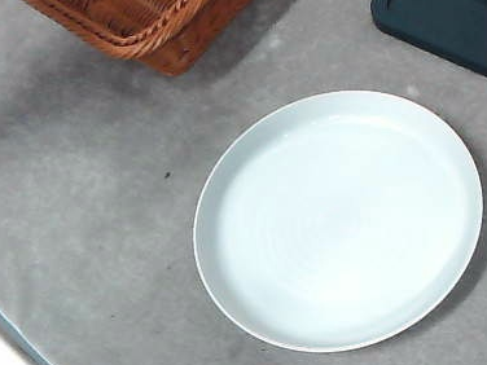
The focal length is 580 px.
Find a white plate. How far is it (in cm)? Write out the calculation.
Location: (339, 214)
Edges: (194, 221), (481, 221)
Span in pixels = 481 - 194 = 287 px
Actual span: about 18.5 cm
Depth = focal length * actual span / span in pixels = 580 * 18.5 / 287 = 37.4 cm
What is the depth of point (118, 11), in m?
0.519
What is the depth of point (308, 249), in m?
0.378
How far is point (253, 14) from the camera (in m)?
0.484
